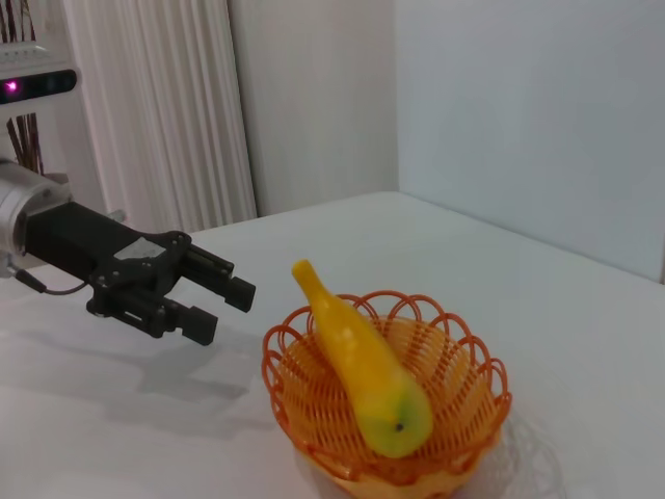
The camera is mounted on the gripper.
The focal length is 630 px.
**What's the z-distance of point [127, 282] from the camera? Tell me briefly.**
Along the camera's viewing axis, point [127, 282] is 0.367 metres out.

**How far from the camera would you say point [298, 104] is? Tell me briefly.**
Seen from the camera, point [298, 104] lies at a depth of 1.220 metres.

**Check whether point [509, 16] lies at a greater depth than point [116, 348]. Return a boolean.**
True

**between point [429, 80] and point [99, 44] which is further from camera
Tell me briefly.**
Measured from the camera, the farther of point [429, 80] and point [99, 44] is point [99, 44].

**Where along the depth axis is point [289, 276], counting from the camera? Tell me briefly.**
Seen from the camera, point [289, 276] lies at a depth of 0.592 metres.

